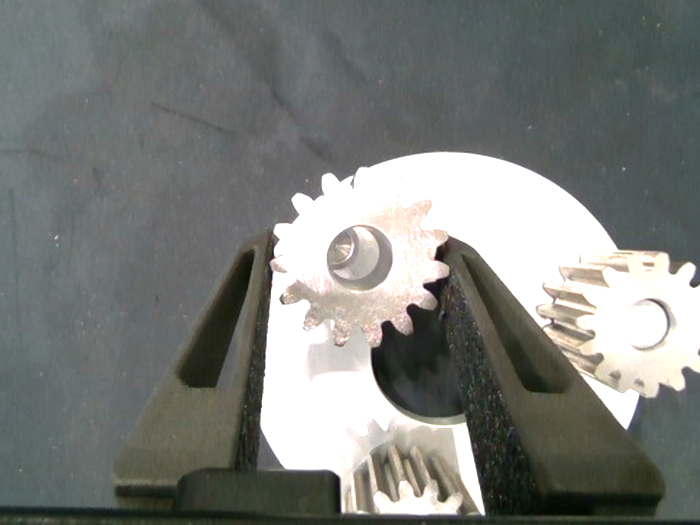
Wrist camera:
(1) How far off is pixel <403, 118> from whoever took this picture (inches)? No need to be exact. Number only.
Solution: 7
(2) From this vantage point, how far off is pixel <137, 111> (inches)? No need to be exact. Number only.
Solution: 7
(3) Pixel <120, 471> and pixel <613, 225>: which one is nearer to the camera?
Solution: pixel <120, 471>
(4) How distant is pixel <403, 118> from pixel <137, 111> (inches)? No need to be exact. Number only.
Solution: 4
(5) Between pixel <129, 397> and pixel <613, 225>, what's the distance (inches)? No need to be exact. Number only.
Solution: 7
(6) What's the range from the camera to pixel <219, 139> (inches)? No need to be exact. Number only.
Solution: 7
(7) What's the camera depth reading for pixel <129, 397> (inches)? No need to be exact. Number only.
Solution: 7
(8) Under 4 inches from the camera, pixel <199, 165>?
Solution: no
